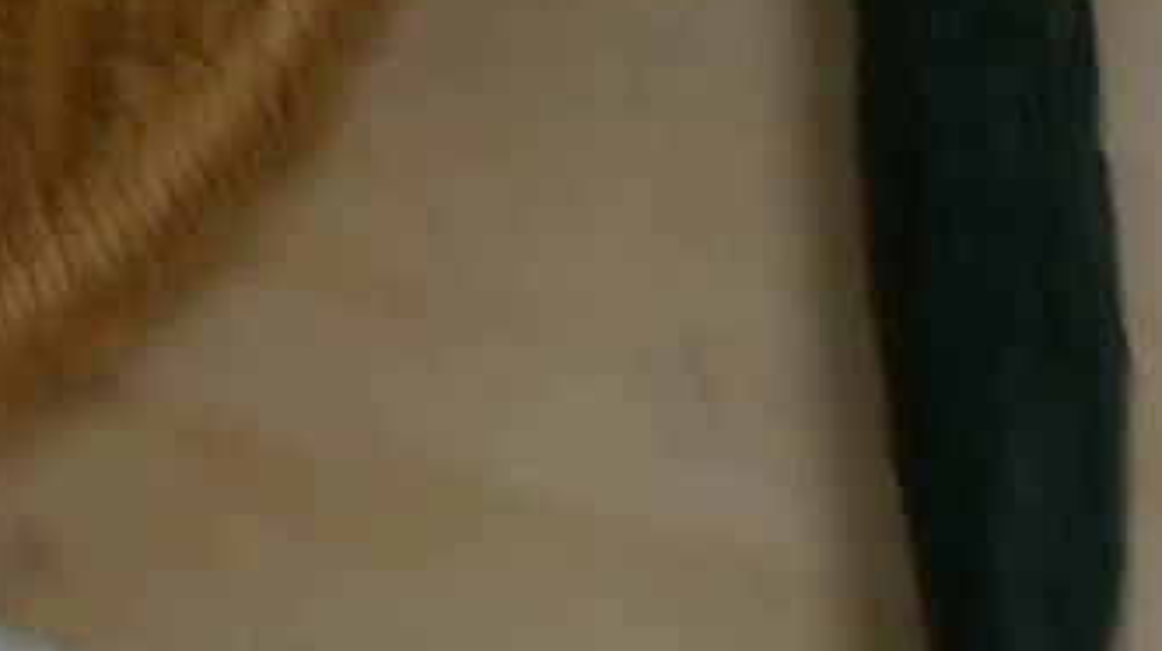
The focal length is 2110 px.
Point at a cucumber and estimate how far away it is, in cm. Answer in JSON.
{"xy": [995, 397], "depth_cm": 29.2}
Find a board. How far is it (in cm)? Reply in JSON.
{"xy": [554, 432], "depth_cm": 33.9}
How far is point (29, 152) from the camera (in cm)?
35.2
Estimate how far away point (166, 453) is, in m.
0.35
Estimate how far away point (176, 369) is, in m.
0.35
